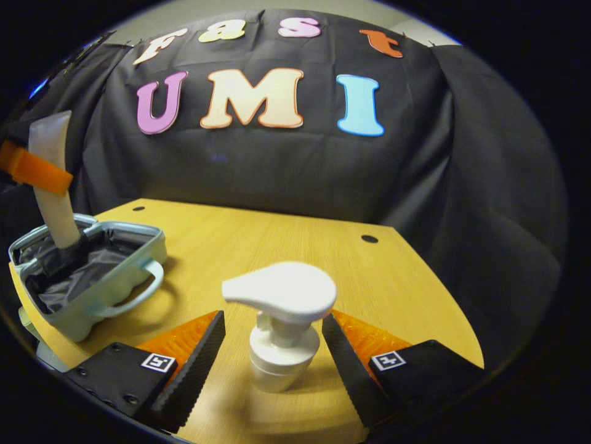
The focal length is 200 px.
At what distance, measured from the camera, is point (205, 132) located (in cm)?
63.6

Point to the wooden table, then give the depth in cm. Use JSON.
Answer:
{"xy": [262, 240], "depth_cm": 51.6}

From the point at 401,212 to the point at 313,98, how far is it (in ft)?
2.091

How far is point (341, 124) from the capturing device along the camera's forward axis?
648 mm

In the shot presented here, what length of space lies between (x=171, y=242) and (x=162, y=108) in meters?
0.690

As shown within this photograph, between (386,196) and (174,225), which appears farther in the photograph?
(386,196)

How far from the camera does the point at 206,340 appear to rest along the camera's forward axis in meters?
0.090

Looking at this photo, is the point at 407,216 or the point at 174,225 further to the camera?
the point at 407,216

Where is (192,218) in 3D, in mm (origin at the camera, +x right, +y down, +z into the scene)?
(-339, -15, 594)

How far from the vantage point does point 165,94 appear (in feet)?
1.791

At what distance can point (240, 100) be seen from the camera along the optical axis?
598 mm

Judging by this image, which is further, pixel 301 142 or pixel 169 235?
pixel 301 142

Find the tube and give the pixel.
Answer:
(53, 203)

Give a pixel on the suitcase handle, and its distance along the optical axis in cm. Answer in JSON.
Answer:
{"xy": [156, 276], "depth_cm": 24.4}

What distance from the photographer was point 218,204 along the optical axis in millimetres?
752

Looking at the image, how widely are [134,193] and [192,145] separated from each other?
42.4 centimetres

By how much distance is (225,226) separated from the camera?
0.567 meters

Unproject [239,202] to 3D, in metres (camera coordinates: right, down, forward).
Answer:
(-0.217, -0.087, 0.751)

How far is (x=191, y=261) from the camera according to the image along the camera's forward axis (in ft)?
1.213

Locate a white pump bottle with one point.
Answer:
(281, 327)

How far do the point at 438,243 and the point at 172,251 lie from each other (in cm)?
107.1
